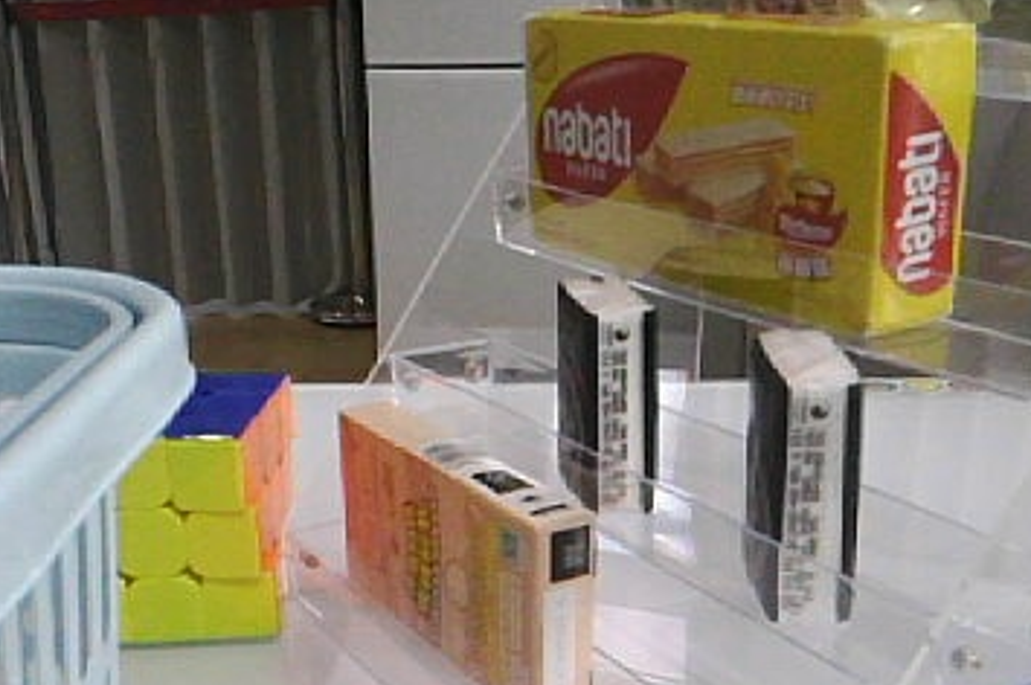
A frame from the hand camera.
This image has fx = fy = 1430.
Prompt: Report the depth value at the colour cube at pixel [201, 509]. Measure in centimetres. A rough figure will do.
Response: 56 cm

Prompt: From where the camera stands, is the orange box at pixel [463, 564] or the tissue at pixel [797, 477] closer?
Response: the tissue

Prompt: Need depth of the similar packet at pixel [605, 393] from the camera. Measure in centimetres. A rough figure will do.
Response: 49 cm

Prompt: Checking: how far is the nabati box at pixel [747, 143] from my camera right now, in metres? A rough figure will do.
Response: 0.47 m

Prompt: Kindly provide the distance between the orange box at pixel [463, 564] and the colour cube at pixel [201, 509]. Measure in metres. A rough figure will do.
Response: 0.11 m

